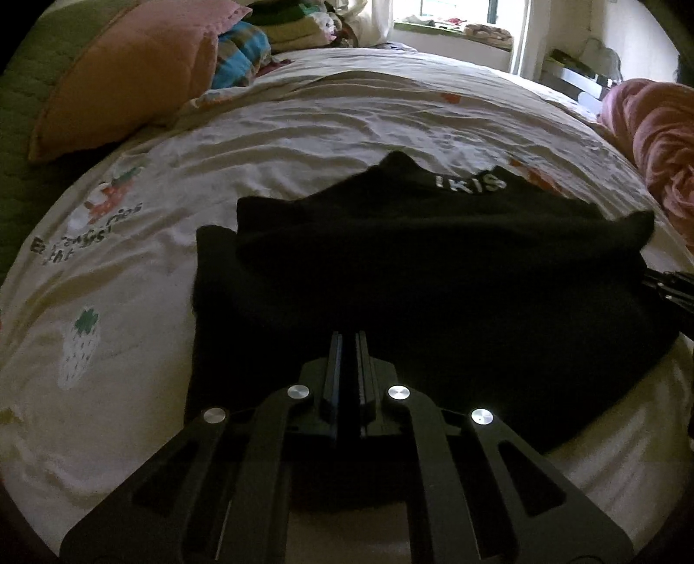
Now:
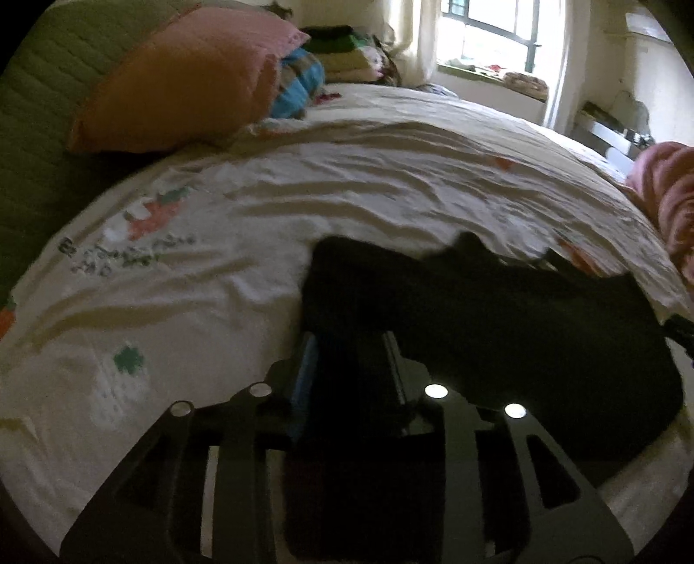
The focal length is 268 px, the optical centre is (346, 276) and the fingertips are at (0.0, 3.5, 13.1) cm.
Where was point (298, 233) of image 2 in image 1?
[229, 180]
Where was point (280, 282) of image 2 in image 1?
[209, 223]
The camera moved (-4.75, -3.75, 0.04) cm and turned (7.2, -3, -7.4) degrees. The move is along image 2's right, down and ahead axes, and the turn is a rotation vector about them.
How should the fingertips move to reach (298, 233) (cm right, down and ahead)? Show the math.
Same point in image 1: (229, 180)
Lens distortion: too large to triangulate
Depth ≈ 26.0 cm
Right of the camera ≈ -4.8 cm
Down from the camera ≈ -4.3 cm
Offset = (right, down, depth) - fingertips = (-4.8, -4.3, 26.0) - (0.0, 3.5, 13.1) = (-4.8, -7.8, 12.9) cm
Between the fingers? no
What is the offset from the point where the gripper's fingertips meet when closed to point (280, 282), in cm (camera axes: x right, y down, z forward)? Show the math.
Same point in image 1: (209, 223)
Lens distortion: too large to triangulate
Depth ≈ 21.7 cm
Right of the camera ≈ -5.5 cm
Down from the camera ≈ 0.4 cm
Offset = (right, down, depth) - fingertips = (-5.5, 0.4, 21.7) - (0.0, 3.5, 13.1) = (-5.5, -3.1, 8.6) cm
Between the fingers? no
